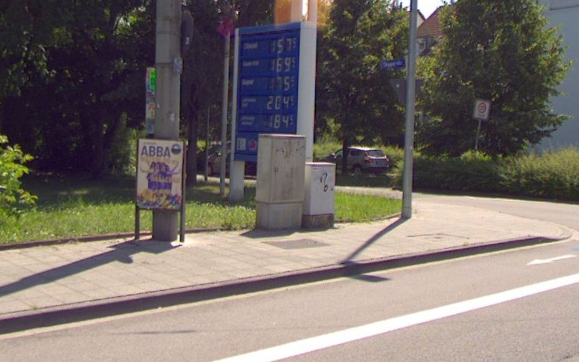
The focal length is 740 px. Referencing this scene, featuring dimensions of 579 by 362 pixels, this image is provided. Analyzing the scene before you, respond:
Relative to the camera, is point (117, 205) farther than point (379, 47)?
No

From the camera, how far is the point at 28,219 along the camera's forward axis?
32.7 ft

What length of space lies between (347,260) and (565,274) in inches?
99.8

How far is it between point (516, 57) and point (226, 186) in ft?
49.1

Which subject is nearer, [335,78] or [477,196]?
[477,196]

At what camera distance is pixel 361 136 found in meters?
39.0

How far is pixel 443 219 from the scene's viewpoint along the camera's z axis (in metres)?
14.2

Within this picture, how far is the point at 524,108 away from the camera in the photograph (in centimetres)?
2914

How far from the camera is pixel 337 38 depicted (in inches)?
1335

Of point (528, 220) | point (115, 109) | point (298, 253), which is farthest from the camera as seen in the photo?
point (115, 109)

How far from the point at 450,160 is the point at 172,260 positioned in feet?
62.6

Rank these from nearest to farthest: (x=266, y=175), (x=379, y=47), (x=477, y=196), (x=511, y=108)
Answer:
(x=266, y=175) < (x=477, y=196) < (x=511, y=108) < (x=379, y=47)

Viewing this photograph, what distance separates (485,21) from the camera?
27.7m

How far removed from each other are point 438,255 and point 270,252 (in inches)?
100

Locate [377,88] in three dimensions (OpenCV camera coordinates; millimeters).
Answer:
(3907, -4090, 34466)

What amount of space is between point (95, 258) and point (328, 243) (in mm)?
3390

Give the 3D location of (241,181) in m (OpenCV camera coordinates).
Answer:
(-1.02, -0.01, 15.28)

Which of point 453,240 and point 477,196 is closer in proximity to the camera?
point 453,240

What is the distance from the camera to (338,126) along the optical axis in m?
38.2

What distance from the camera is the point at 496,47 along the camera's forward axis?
26548 mm

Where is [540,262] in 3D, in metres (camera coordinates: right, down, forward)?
(3.20, 1.00, 10.24)

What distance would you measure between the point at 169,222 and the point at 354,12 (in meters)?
27.9

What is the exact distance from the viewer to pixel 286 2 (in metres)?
17.3
